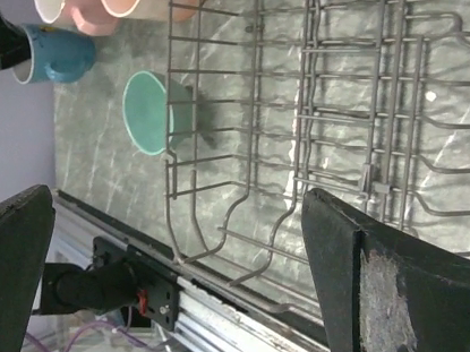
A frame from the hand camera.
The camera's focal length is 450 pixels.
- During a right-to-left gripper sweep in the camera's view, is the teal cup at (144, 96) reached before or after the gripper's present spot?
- after
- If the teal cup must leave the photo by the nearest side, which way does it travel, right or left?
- left
